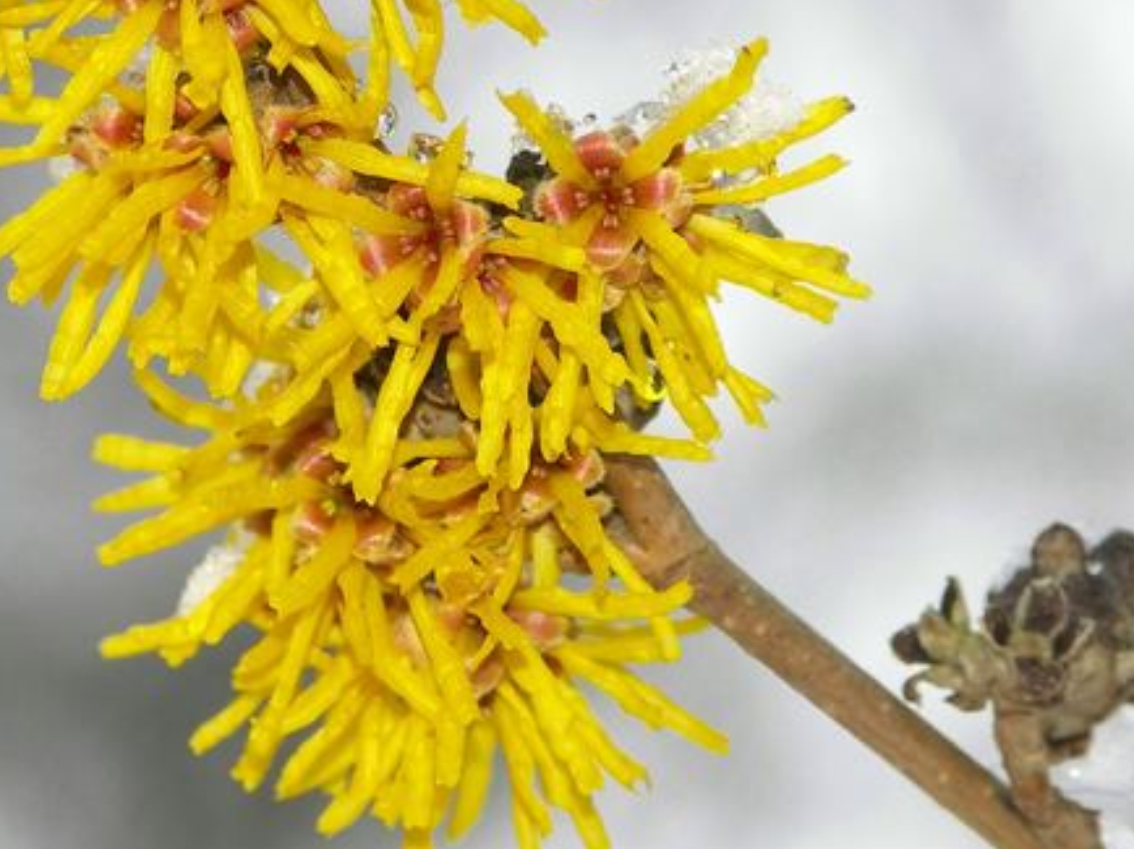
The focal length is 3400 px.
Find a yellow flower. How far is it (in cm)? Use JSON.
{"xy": [401, 625], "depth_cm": 15.1}
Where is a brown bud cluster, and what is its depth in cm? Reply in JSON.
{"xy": [1049, 643], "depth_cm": 14.9}
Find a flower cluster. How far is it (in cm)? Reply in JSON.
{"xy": [299, 212], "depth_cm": 14.1}
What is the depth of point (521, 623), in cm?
15.2
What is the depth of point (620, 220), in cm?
14.3
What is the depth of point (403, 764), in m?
0.152
